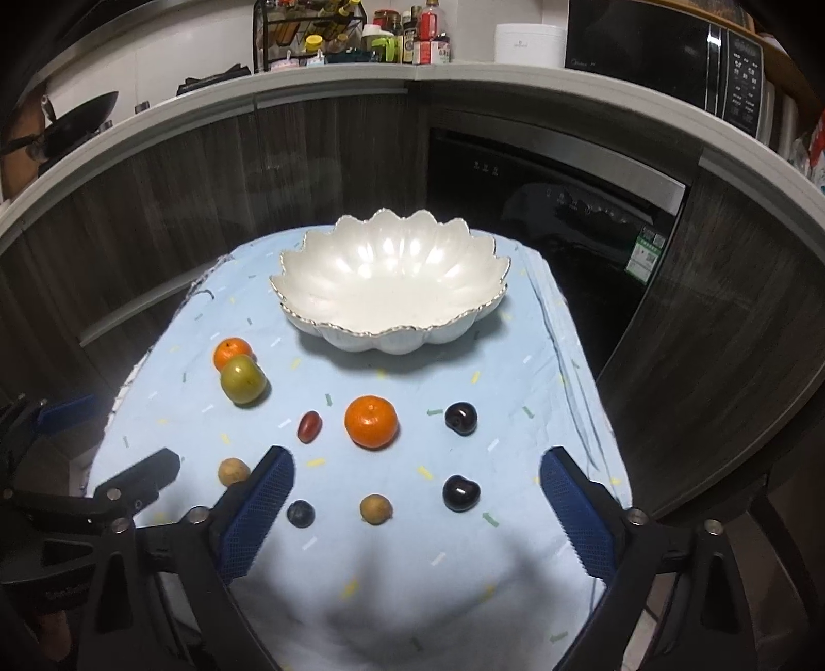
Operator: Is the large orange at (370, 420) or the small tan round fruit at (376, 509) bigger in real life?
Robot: large orange
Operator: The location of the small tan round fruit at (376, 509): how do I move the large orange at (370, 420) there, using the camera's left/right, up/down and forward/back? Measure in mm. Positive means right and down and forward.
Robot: (7, 60, -38)
